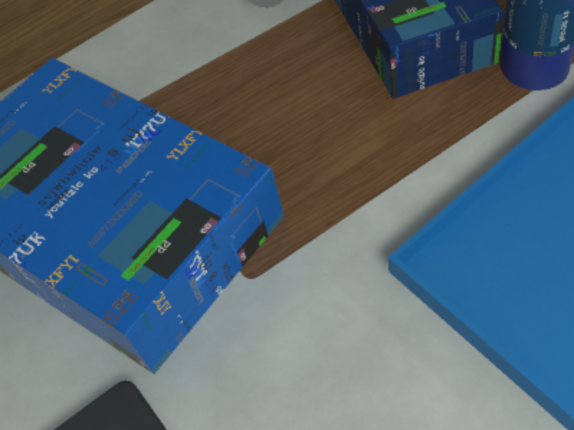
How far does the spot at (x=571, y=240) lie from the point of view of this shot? 536 millimeters.
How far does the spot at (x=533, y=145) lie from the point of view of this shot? 580 millimeters.
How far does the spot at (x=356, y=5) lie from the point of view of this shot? 645 millimeters.
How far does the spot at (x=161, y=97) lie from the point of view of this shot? 678 millimeters.
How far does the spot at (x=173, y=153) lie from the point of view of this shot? 557 millimeters.
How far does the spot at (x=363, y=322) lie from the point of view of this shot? 530 millimeters.
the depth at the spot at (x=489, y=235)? 549 millimeters.
